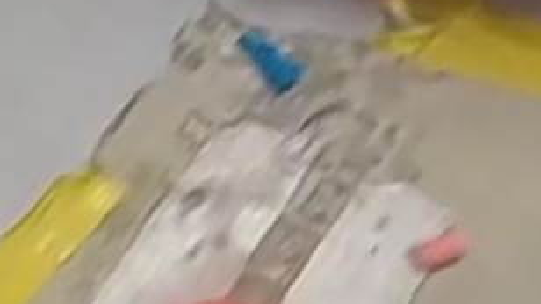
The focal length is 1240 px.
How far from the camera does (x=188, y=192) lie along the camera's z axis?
28.2 cm

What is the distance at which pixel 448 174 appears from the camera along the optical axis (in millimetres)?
297

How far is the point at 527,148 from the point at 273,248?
0.068m

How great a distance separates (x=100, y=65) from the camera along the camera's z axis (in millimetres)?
302

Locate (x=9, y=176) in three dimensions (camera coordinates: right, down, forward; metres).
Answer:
(-0.061, 0.006, 0.285)

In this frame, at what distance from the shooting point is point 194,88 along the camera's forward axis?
0.981ft

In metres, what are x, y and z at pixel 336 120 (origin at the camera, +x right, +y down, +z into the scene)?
(0.016, -0.008, 0.299)

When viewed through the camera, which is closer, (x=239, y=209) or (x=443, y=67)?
(x=239, y=209)

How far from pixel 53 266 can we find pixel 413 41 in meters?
0.105

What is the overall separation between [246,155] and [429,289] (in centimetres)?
5.1

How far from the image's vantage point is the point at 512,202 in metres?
0.297

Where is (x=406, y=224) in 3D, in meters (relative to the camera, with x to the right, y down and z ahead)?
(0.031, 0.016, 0.286)

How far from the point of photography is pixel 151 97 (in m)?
0.295

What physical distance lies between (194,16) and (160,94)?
0.023 m

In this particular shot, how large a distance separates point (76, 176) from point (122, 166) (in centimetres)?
1.1

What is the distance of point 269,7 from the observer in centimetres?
31.3

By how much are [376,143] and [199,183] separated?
0.045m

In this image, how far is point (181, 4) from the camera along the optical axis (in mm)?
311

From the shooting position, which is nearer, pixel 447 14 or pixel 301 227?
pixel 301 227

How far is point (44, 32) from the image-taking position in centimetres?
30.6
